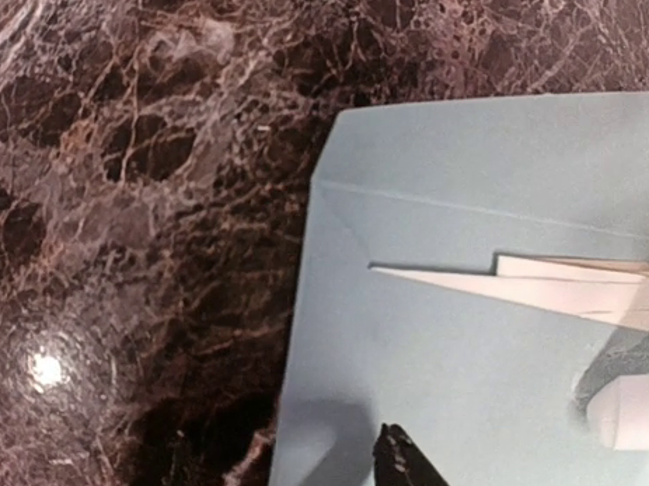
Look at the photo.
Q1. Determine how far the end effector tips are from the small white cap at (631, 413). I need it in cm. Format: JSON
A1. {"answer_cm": 9.3}

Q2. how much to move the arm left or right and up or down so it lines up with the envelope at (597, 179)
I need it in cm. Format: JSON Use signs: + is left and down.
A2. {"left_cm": -8.8, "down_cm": -4.4}

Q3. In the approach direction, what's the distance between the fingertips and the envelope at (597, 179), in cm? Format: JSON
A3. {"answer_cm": 4.4}

